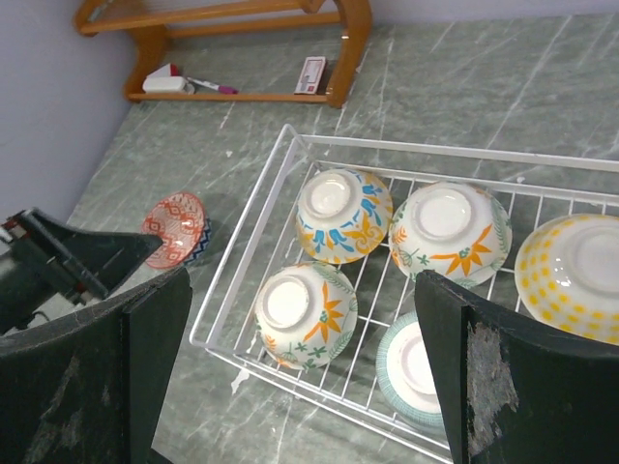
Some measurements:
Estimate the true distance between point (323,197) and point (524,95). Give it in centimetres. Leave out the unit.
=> 29.7
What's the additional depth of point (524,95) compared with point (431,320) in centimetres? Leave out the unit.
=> 35.0
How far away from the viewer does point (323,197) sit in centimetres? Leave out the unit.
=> 41.5
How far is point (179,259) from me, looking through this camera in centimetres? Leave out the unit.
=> 56.0
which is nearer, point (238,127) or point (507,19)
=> point (507,19)
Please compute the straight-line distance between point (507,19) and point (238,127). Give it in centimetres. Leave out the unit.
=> 44.0
